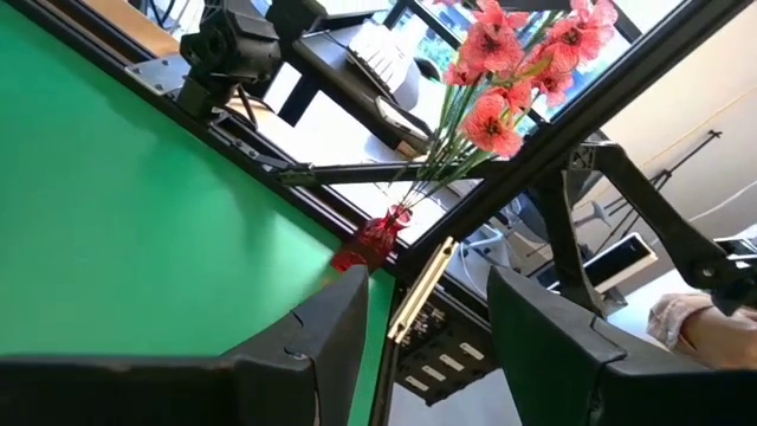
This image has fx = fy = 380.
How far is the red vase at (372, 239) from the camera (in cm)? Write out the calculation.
Physical size ≈ 5.1 cm
Edge pixels: (360, 228), (387, 254)
Apparent size = sqrt((387 - 360)^2 + (254 - 228)^2) = 37 px
Depth = focal length * physical size / apparent size = 380 * 5.1 / 37 = 52.4 cm
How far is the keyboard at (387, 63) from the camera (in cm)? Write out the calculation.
Physical size ≈ 16.4 cm
Edge pixels: (357, 33), (404, 80)
Apparent size = sqrt((404 - 357)^2 + (80 - 33)^2) = 66 px
Depth = focal length * physical size / apparent size = 380 * 16.4 / 66 = 94.4 cm
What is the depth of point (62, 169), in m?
0.35
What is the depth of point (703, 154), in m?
2.82
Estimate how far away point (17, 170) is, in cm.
32.4
